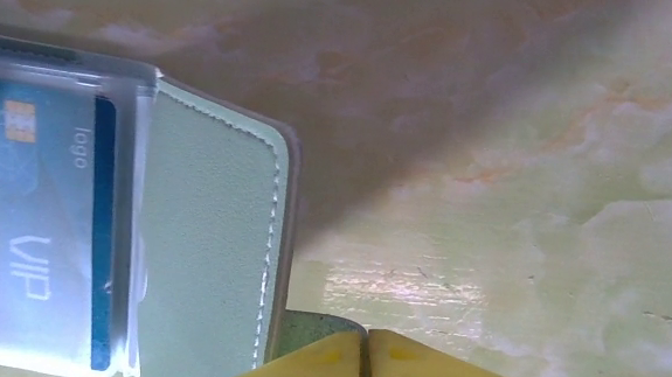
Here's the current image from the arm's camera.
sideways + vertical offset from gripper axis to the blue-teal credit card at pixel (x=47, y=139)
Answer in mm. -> left: 86 millimetres; up: 30 millimetres
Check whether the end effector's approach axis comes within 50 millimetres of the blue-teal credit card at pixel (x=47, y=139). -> no
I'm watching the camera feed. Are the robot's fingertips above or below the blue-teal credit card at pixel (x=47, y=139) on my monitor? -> below
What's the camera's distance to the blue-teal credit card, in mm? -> approx. 122 millimetres
